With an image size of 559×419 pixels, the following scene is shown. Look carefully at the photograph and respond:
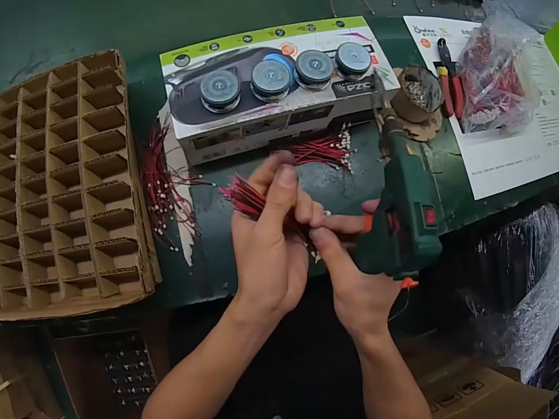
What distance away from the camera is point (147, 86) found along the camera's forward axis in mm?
447

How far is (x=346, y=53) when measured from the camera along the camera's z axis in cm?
34.5

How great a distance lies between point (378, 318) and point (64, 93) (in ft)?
1.572

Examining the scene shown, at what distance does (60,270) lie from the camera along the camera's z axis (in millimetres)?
307

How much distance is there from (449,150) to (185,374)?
51.0cm

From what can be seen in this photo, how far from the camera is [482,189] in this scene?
48.3 centimetres

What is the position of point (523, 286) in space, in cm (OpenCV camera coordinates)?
(67.9, 21.5, 67.1)

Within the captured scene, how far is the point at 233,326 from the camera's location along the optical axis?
0.936 feet

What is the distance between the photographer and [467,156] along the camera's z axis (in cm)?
48.8

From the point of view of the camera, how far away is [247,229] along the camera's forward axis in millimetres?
285

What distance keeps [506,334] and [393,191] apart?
0.738 meters

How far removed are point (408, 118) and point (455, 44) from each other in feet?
0.794

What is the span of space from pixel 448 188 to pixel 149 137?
478mm

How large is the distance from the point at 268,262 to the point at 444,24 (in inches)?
24.35

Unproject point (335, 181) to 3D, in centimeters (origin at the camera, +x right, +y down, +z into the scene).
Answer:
(8.2, -4.0, 45.9)

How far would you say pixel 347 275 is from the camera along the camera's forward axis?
28.7 cm

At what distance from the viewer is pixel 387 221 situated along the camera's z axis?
0.839 feet

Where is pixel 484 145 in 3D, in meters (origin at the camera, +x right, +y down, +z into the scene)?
(0.383, -0.112, 0.496)

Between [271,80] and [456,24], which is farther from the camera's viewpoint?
[456,24]
